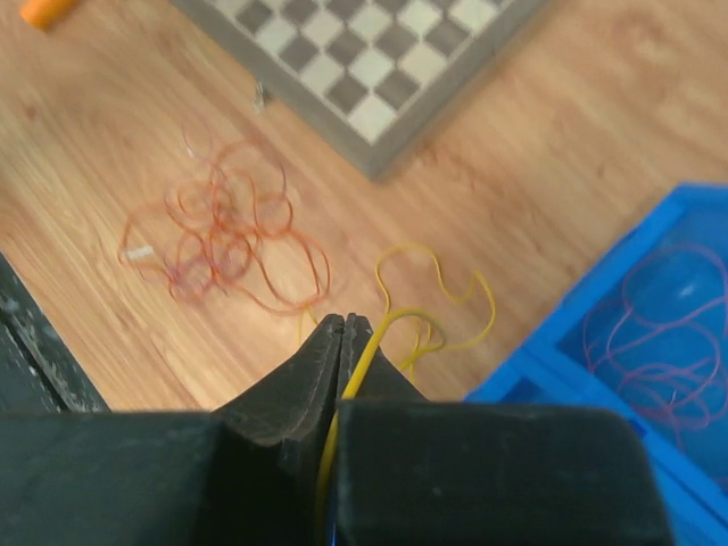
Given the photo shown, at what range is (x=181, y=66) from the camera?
47.7 centimetres

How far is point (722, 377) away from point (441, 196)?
0.792 feet

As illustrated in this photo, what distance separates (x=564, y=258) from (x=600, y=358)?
0.260 feet

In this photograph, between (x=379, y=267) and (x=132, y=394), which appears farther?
(x=132, y=394)

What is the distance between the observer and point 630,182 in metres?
0.380

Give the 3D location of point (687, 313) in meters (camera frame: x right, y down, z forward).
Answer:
(0.235, 0.029, 0.354)

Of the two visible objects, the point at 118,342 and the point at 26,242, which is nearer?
the point at 118,342

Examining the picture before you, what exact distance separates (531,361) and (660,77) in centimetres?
26.0

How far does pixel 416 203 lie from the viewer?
1.347 ft

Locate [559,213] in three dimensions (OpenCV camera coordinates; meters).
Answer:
(0.154, -0.047, 0.387)

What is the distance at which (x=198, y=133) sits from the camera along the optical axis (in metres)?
0.462

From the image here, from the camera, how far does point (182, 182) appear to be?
0.457m

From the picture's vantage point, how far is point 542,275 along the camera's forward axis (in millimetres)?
382

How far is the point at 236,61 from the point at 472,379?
364 mm

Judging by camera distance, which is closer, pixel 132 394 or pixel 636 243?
pixel 636 243

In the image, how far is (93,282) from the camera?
46.0 centimetres

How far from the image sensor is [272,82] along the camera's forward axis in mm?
428
